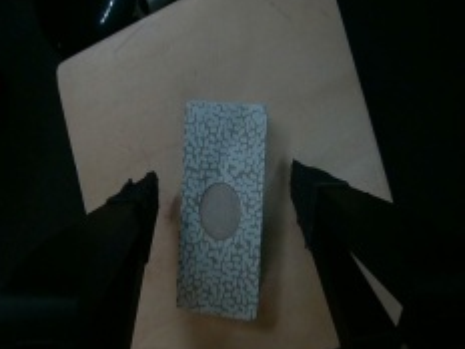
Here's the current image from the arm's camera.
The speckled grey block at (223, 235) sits 13cm from the camera.
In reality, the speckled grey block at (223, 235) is 3cm wide.
